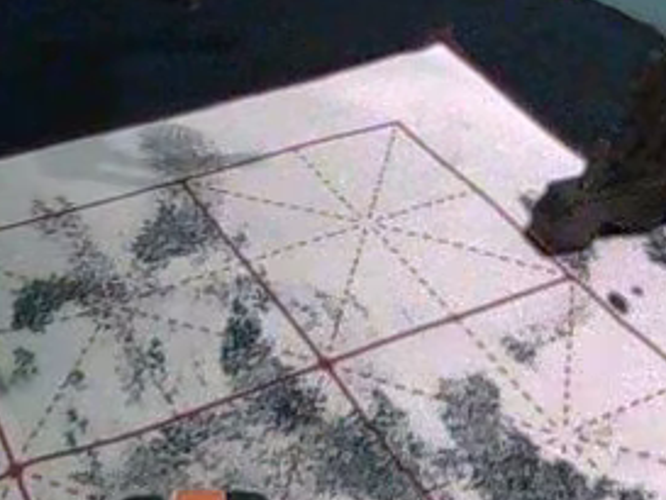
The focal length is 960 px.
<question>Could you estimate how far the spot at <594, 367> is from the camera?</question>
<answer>I'd estimate 12.3 inches.</answer>
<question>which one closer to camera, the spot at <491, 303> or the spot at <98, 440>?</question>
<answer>It's the spot at <98, 440>.</answer>
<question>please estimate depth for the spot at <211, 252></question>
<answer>The spot at <211, 252> sits about 12.9 inches away.</answer>
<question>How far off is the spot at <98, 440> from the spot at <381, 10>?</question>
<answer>Estimated: 11.1 inches.</answer>
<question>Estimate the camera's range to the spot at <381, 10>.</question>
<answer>Approximately 18.6 inches.</answer>
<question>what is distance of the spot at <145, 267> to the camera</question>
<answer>The camera is 12.5 inches from the spot at <145, 267>.</answer>
